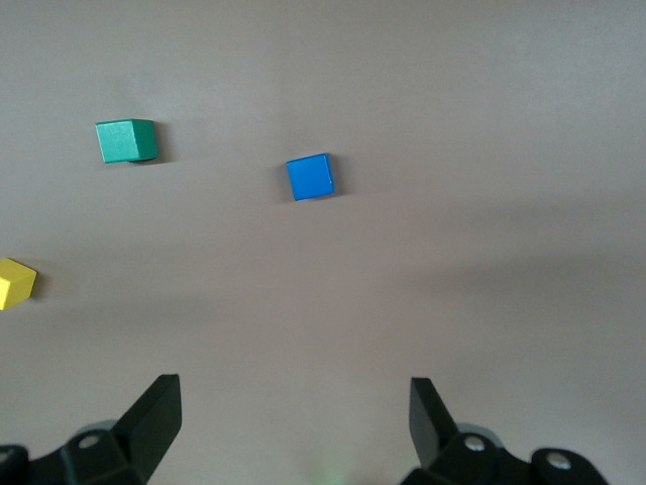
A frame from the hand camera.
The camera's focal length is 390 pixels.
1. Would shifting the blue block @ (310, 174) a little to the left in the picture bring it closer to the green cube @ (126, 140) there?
Yes.
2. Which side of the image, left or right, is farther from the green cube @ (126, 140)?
Right.
